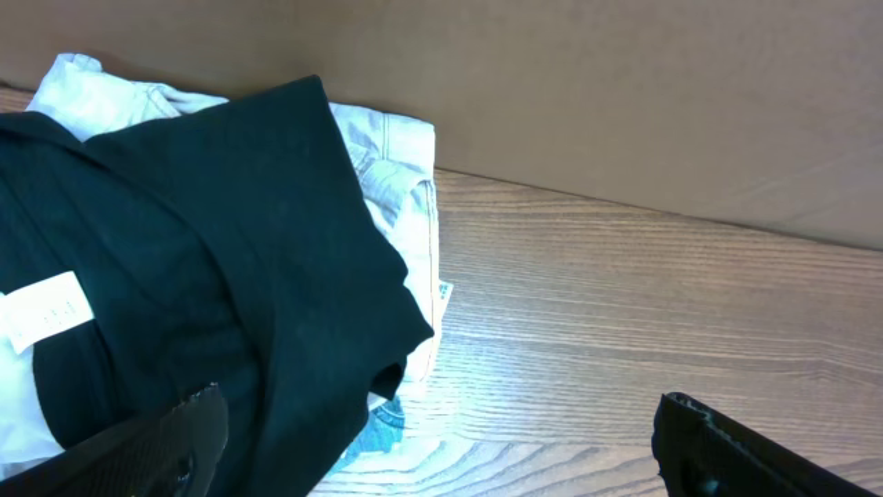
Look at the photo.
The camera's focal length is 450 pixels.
distance from fingertips to the black garment seen at column 197, row 211:
8 inches
the small white tag seen at column 47, row 308 distance along gripper axis:
4 inches
the small white tag seen at column 47, row 308 left-right relation to gripper:
left
